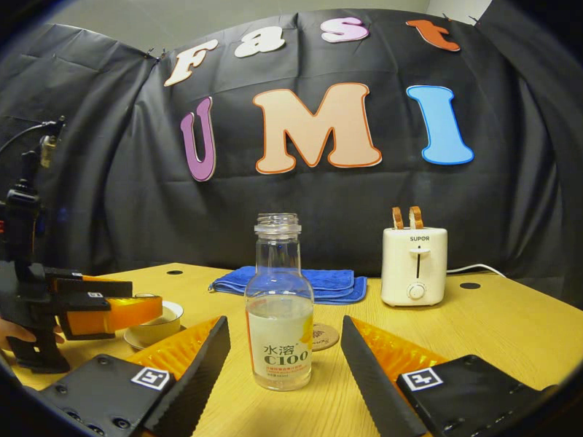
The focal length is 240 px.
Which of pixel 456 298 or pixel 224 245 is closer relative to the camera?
pixel 456 298

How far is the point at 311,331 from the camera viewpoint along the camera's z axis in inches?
7.20

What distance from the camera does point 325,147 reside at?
0.65 m

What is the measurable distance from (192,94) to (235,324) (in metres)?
1.03

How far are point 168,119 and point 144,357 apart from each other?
1.10 meters

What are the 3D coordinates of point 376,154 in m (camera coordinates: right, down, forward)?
(0.236, -0.201, 0.596)

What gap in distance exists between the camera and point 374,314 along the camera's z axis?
37.1 centimetres

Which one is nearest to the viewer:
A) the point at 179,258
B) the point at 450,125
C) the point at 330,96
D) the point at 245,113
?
the point at 450,125

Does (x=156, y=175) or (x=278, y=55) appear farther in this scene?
(x=156, y=175)

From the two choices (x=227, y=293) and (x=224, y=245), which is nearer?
(x=227, y=293)

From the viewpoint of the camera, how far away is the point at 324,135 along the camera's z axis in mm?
641

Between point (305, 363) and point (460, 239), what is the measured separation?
0.58 m

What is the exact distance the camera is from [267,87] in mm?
705

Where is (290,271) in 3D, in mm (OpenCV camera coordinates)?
(-1, 48, 183)

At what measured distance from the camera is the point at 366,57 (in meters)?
0.58

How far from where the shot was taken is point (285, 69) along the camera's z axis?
0.68m

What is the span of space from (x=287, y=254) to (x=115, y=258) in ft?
3.74

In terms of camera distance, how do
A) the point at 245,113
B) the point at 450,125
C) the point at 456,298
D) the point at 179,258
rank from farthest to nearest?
the point at 179,258, the point at 245,113, the point at 450,125, the point at 456,298

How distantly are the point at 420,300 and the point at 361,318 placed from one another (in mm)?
118

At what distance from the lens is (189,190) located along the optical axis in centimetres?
82.4

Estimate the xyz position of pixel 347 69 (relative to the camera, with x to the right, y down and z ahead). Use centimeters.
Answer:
(18.4, -55.9, 60.6)

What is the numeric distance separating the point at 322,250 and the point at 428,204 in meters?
0.34

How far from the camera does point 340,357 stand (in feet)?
0.78
